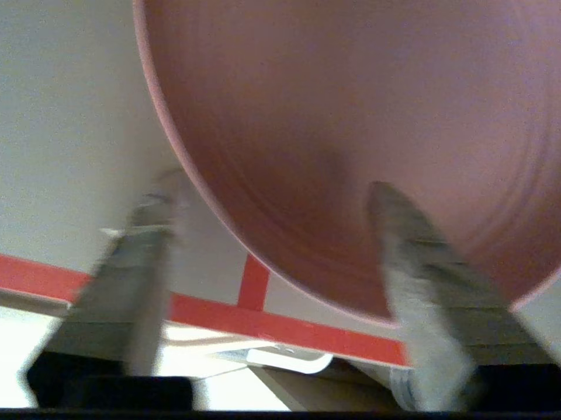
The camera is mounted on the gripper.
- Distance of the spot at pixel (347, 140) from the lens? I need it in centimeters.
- It's about 15.4 cm away.
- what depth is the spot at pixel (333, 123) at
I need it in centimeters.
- It's roughly 15.2 cm from the lens.
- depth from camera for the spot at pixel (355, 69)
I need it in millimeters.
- 155 mm or so.
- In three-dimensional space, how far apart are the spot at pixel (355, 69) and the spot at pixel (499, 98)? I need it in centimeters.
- 6.6 cm or so.
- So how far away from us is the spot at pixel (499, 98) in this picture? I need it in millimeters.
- That's 170 mm.
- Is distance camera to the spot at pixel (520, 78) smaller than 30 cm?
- yes
